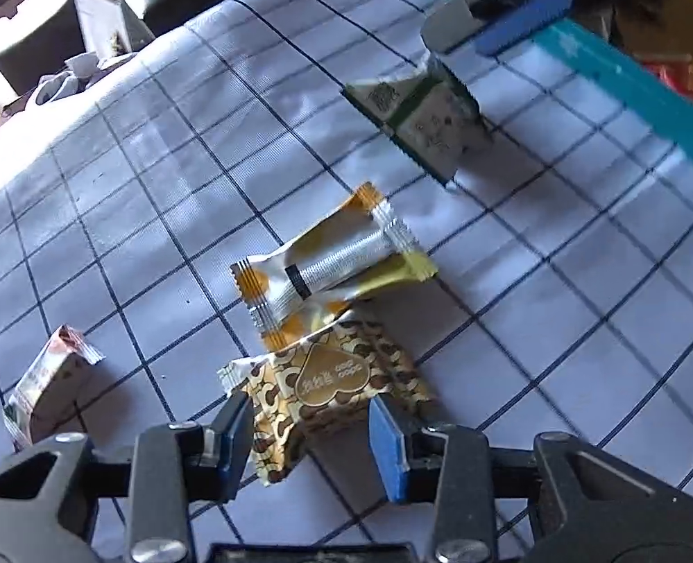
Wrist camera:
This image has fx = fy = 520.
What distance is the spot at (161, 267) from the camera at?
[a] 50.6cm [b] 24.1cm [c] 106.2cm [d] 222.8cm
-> b
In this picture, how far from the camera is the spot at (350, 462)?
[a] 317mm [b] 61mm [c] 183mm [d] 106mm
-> c
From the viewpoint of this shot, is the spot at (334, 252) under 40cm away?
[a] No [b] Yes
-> b
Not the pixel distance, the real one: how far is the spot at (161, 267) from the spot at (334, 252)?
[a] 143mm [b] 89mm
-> b
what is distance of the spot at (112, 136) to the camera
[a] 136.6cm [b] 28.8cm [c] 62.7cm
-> b
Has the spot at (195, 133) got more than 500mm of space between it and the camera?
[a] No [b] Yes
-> a
